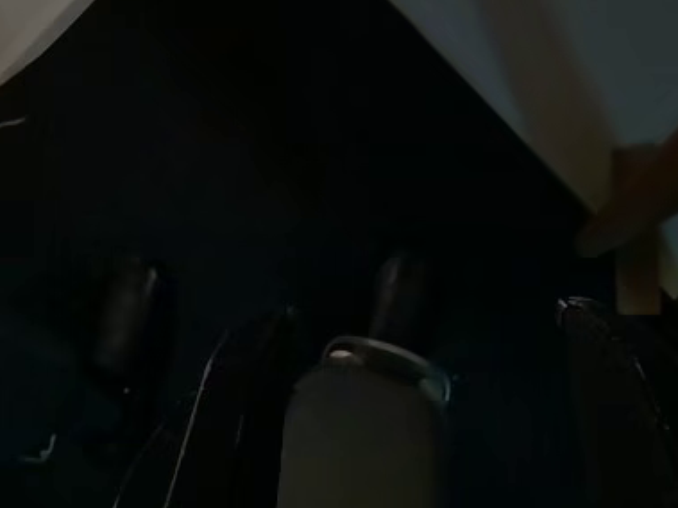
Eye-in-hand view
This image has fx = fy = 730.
Query: How much is the distance from pixel (635,158) to pixel (528,158) in metres?
Result: 0.089
Query: How far from pixel (108,446) is pixel (219,269) in metres?
Result: 0.176
Query: Looking at this photo, what's the depth of pixel (635,158) in metres?
Result: 0.597
Query: distance from camera to pixel (203,262) in metres?
Result: 0.644
Query: How far into the scene is pixel (108,446), counting from the camera in metres?
Result: 0.632
